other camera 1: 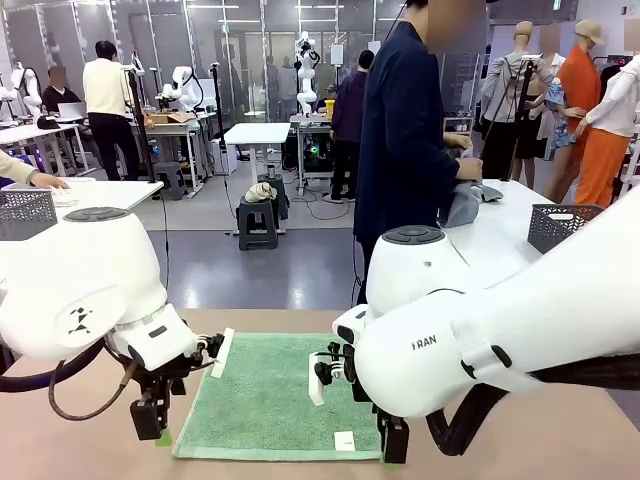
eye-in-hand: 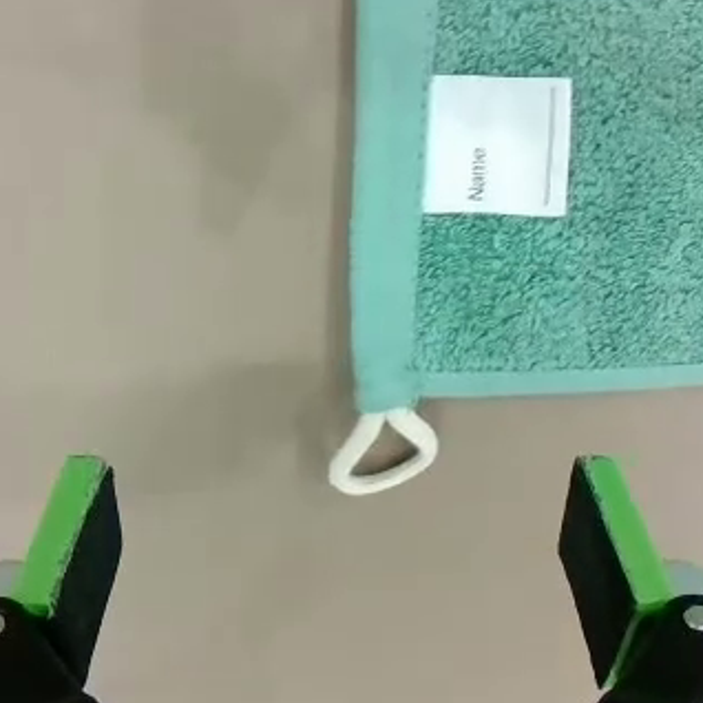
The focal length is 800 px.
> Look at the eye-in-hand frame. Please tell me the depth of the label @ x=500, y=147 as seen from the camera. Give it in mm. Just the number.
177
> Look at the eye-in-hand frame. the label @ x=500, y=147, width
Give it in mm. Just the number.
33
